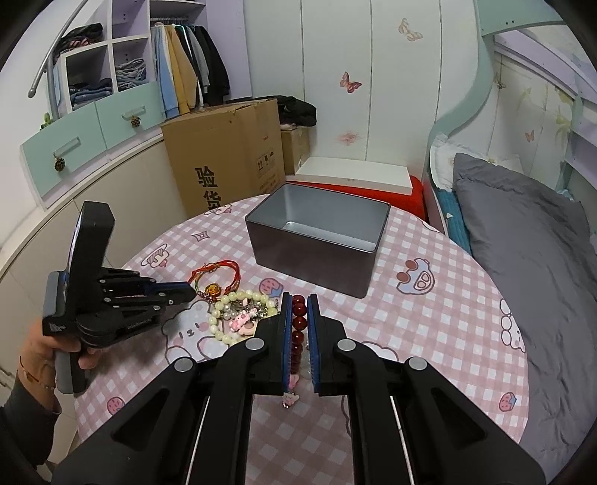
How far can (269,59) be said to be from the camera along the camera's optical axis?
3.467 feet

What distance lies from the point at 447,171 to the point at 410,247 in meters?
0.984

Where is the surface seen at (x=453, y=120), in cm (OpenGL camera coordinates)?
(87.1, 68.6, -93.6)

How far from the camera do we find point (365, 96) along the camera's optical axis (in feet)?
3.507

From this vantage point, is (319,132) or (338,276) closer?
(338,276)

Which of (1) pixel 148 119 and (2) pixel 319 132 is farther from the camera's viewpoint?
(2) pixel 319 132

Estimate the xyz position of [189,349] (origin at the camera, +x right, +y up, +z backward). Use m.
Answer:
(-0.108, -0.106, -0.195)

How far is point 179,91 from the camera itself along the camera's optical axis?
84.0cm

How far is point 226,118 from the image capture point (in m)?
0.686

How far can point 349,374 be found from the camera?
68 mm

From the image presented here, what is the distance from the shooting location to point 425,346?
18.3cm

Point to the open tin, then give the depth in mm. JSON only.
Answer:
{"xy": [317, 238], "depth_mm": 210}

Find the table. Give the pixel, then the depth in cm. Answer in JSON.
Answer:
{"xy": [428, 316], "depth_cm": 20.7}

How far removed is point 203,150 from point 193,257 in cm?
67.5

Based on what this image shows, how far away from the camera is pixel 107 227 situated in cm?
12.5

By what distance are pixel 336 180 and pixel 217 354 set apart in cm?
109.0

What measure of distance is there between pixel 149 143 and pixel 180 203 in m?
0.357

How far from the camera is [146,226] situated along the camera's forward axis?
880 mm

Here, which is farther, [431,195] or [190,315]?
[431,195]
